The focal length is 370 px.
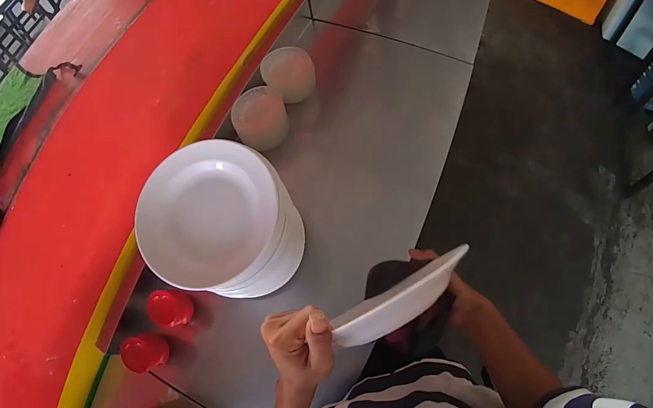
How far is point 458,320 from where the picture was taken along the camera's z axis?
48.1 cm

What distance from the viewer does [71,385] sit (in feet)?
1.920

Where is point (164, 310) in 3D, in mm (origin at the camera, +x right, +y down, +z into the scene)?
(-304, 204, 639)

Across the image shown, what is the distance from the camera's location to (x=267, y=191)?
501mm

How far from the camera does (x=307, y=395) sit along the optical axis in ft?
1.171

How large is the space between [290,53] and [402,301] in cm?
67.3

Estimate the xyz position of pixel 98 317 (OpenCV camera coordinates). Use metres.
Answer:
(-0.461, 0.237, 0.630)

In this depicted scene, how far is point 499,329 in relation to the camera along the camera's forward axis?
42.6 centimetres

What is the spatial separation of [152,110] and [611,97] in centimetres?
237.5

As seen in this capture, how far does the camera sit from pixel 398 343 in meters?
0.526

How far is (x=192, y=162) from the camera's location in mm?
521

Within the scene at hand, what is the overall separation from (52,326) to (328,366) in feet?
1.778

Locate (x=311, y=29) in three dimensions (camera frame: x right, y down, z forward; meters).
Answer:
(-0.043, -0.496, 0.980)

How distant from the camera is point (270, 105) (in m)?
0.775

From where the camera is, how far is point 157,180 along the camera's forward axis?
0.523 meters

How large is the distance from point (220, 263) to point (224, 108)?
0.429 m
